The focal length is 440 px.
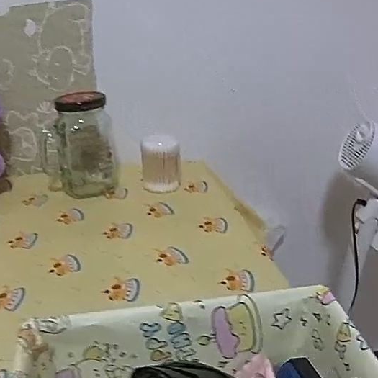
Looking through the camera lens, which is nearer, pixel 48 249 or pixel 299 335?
pixel 299 335

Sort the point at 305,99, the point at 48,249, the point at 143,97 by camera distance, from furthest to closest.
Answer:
1. the point at 305,99
2. the point at 143,97
3. the point at 48,249

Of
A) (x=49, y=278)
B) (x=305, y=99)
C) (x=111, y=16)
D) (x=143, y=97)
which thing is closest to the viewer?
(x=49, y=278)

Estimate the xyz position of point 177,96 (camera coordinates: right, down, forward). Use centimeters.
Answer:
(-1.7, -15.5, 73.9)

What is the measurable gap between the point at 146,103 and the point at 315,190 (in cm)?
38.9

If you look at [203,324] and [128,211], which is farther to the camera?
[128,211]

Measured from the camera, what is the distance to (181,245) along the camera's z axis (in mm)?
516

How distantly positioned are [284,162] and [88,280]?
1.668 feet

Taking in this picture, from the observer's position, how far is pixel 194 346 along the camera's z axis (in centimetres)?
26.9

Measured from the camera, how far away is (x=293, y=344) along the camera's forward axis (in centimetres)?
28.8

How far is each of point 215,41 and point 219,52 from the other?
20mm

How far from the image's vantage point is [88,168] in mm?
622

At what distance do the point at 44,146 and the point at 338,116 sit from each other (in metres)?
0.550

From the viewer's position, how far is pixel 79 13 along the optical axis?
2.113ft

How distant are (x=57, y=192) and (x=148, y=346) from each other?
0.434 meters

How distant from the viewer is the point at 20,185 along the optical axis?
2.219ft

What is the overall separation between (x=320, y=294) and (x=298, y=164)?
598 mm

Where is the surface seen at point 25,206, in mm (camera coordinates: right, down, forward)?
(-233, 22, 606)

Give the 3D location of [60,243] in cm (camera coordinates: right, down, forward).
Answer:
(-15.4, 6.5, 51.5)

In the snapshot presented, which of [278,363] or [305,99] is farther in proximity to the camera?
[305,99]

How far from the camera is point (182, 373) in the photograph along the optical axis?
21.2cm

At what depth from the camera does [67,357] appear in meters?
0.252

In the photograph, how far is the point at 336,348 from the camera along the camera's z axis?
0.251 metres
